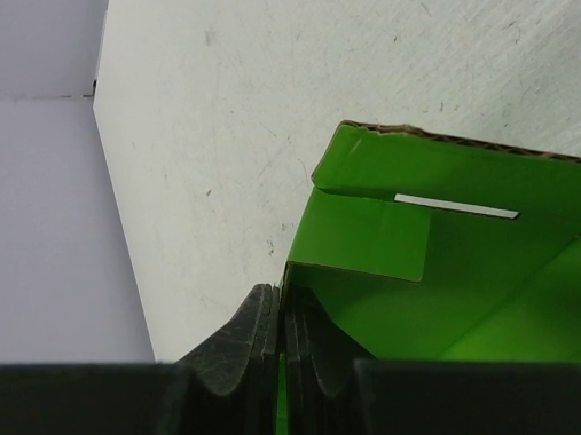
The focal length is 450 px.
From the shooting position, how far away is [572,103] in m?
0.136

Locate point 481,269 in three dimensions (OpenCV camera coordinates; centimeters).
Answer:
(6.6, 1.8, 15.6)

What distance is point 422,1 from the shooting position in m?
0.178

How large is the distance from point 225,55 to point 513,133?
0.238 metres

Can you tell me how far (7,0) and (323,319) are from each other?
2.280 feet

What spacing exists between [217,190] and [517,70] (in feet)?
0.891

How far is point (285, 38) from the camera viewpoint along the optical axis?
0.263 meters

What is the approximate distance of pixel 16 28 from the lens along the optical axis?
2.100 feet

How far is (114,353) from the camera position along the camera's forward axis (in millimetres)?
713

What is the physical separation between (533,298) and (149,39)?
1.508ft

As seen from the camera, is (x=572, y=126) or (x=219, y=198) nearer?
(x=572, y=126)

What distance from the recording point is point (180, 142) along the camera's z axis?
1.461ft

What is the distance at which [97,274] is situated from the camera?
0.744 m

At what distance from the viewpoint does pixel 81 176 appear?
30.98 inches

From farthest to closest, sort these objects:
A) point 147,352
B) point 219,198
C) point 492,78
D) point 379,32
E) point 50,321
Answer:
point 147,352 > point 50,321 > point 219,198 > point 379,32 > point 492,78

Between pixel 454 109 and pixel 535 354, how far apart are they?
0.093 meters

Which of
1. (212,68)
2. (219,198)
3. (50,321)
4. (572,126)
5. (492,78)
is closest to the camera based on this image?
(572,126)

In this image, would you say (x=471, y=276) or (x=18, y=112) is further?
(x=18, y=112)

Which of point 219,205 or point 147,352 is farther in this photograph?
point 147,352

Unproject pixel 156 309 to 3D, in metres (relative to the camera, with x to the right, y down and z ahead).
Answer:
(-0.190, 0.131, 0.635)

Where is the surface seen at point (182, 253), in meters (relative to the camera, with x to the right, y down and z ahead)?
(-0.117, 0.040, 0.491)

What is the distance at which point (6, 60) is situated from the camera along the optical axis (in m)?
0.690
